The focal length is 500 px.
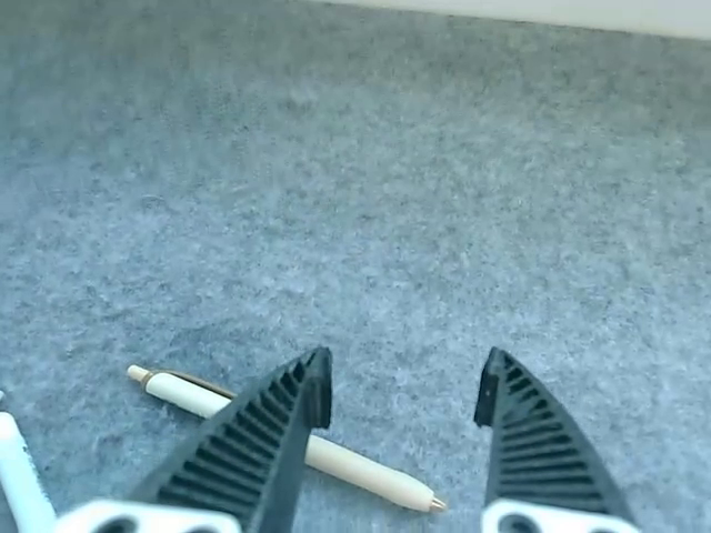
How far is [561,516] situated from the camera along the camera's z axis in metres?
0.07

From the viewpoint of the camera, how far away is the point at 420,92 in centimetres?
34.2

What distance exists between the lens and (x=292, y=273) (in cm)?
25.5

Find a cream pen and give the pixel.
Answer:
(367,472)

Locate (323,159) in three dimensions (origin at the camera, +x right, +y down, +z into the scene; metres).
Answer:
(-0.028, -0.066, 0.304)

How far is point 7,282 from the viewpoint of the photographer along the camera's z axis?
0.823ft

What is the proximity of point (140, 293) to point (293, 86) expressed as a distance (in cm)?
17.9

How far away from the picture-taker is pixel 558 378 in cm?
22.5

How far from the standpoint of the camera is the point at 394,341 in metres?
0.23

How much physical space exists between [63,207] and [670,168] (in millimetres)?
350

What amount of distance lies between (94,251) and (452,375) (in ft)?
0.63

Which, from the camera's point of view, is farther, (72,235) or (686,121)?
(686,121)

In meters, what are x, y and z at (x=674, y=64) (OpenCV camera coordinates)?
(0.217, -0.144, 0.356)

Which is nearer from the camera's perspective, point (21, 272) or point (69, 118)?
point (21, 272)

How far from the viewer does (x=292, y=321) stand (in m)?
0.24

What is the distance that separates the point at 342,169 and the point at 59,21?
281 mm

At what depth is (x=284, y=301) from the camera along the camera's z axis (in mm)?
246
